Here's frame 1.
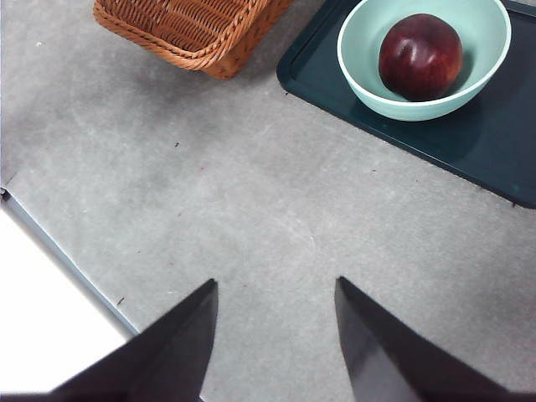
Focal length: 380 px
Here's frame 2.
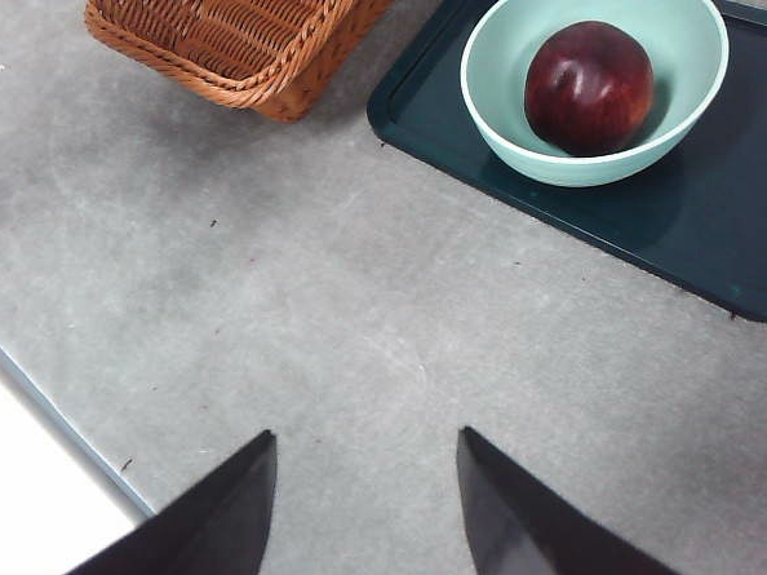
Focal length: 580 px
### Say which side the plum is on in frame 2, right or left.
right

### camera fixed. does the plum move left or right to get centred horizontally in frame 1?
left

